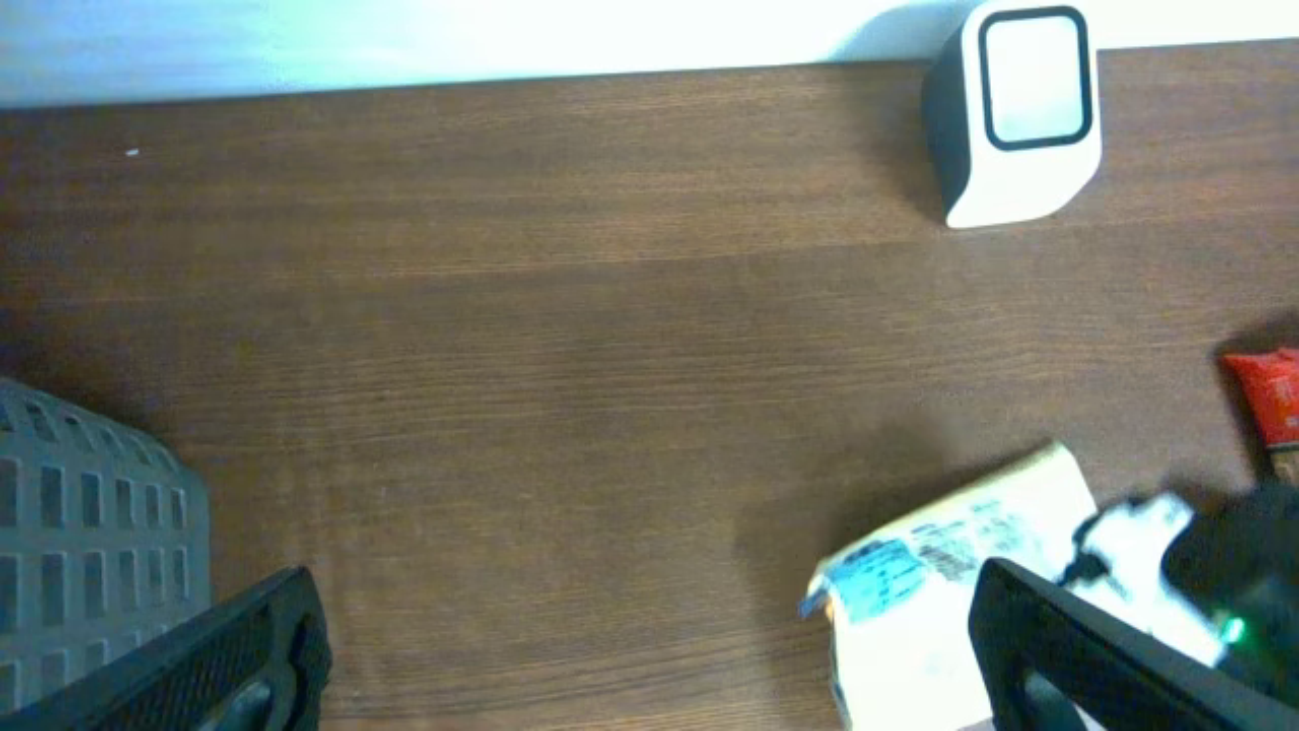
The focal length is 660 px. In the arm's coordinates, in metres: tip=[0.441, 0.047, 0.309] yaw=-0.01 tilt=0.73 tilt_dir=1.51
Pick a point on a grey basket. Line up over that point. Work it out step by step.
Grey basket: pixel (106, 581)
Spot straight below the gripper: (626, 561)
Gap right in the picture ≈ -0.238 m
Gap up in the picture ≈ -0.010 m
Picture right, in the arm's axes = (cos(yaw), sin(yaw)) = (cos(-0.01), sin(-0.01)) = (1.000, -0.010)
Picture up, in the arm's axes = (-sin(yaw), cos(yaw)) = (0.010, 1.000)
Move = gap right · picture right + gap up · picture up = -0.238 · (1.000, -0.010) + (-0.010) · (0.010, 1.000) = (-0.238, -0.008) m
Goal = tip + move = (0.441, 0.047) + (-0.238, -0.008) = (0.203, 0.039) m
Length of the move = √((-0.238)² + (-0.008)²) = 0.238 m
Lined up to begin with (within 0.02 m)? 0.238 ≥ 0.02, so no
